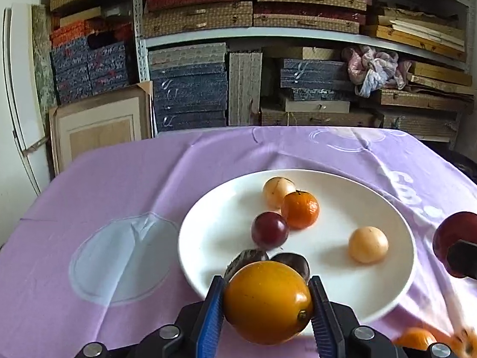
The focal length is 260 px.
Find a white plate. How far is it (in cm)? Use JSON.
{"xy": [352, 190], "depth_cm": 35.1}
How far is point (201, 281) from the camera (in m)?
0.231
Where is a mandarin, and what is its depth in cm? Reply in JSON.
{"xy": [299, 210], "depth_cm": 30.0}
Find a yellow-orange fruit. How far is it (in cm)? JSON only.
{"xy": [269, 302], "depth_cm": 9.8}
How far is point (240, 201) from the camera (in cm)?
35.3
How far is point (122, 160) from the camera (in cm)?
51.2
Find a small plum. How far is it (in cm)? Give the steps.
Pixel: (269, 230)
Opposite edges: (252, 238), (286, 223)
Size in pixels = sqrt((286 - 252)^2 + (238 - 223)^2) = 37 px
True size ≈ 4.0 cm
Depth = focal length * true size / size in pixels = 260 * 4.0 / 37 = 28.1 cm
